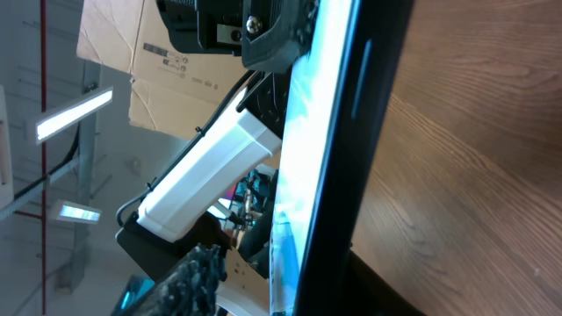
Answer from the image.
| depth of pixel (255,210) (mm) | 2844 |
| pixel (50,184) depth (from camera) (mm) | 3601 |
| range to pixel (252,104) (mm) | 237 |
